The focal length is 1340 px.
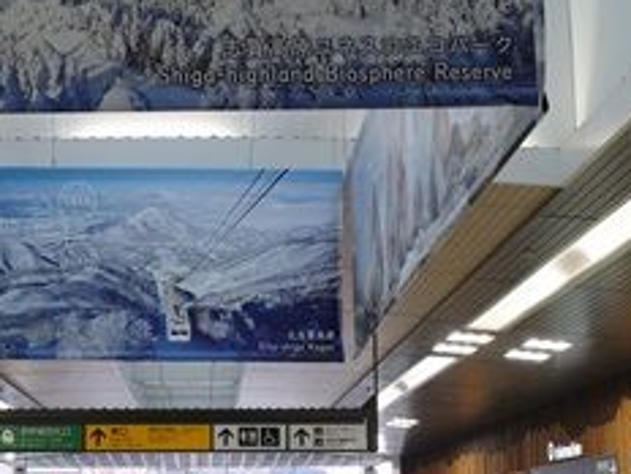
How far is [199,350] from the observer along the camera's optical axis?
14043mm

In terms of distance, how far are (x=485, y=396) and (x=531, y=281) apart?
9.91 metres

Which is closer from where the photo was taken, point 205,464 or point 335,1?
point 335,1

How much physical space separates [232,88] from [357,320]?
1024cm

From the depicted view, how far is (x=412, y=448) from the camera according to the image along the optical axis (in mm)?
36671

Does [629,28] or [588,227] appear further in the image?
[588,227]

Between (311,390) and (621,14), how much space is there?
16.4 m

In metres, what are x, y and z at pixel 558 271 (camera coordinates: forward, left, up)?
(12.74, -2.25, -0.32)

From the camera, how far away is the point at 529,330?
15.9 m

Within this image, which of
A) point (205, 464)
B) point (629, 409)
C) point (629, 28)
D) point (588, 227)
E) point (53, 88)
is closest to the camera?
point (53, 88)

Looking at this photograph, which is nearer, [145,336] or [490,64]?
[490,64]

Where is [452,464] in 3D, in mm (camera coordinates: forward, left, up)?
(31950, -3219, -5377)

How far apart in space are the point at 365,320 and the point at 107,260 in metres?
2.77

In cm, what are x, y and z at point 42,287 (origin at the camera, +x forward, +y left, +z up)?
(1390, 288, -53)

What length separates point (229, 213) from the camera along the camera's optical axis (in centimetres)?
1422

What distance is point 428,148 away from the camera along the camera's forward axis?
1002cm

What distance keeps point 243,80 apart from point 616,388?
16.0 metres

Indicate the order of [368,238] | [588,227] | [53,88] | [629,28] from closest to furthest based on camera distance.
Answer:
1. [53,88]
2. [629,28]
3. [588,227]
4. [368,238]

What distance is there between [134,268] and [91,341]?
906 millimetres

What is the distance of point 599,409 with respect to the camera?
20.7 metres

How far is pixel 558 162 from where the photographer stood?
31.5 feet

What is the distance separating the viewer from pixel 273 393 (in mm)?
26089

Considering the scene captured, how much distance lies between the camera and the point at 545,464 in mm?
23556
